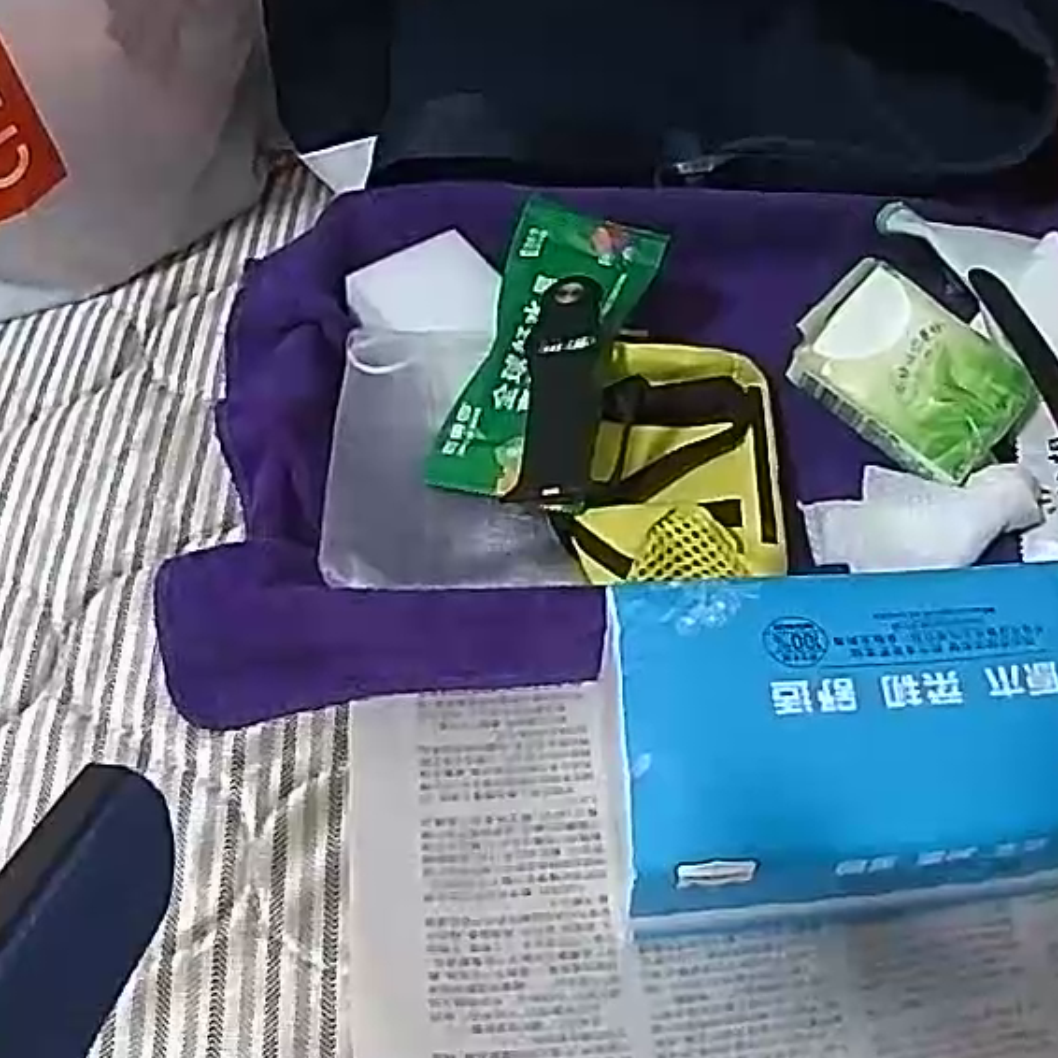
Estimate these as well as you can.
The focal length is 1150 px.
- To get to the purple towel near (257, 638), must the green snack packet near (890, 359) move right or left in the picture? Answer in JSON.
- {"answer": "left"}
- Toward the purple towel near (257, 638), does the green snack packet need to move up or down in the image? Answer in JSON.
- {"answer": "down"}
